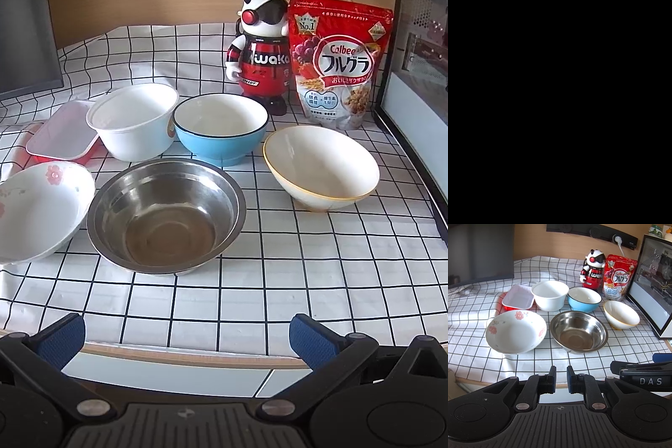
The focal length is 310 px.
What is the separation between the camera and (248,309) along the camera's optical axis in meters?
0.32

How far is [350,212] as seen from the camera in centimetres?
41.2

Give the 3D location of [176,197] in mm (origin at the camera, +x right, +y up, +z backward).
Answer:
(-60, 34, -398)

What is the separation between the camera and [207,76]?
0.59m

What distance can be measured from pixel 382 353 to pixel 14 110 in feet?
2.64

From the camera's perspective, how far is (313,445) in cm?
4.4

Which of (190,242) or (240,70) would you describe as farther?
(240,70)

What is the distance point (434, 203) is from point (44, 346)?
0.50 metres

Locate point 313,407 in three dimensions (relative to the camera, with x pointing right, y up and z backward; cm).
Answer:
(2.0, -3.9, -5.7)

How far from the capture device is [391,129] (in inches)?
20.86

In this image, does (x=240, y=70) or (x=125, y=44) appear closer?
(x=240, y=70)

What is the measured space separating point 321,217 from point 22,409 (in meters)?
0.40

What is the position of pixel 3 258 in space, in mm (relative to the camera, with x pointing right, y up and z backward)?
(-273, -41, -319)

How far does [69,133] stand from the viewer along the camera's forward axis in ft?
1.70

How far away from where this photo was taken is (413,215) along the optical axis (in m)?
0.41

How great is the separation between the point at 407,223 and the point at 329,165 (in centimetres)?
14.4

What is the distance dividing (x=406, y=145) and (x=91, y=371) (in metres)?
0.59

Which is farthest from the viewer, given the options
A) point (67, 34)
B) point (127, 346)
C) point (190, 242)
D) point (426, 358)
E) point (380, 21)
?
point (67, 34)

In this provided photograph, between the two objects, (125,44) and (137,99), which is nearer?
(137,99)

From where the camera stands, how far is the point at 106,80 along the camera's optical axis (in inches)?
22.66

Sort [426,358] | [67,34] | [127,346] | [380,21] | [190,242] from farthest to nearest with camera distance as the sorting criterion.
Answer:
1. [67,34]
2. [380,21]
3. [190,242]
4. [127,346]
5. [426,358]

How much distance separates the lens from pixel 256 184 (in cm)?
44.4

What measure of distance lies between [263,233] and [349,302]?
13.3cm
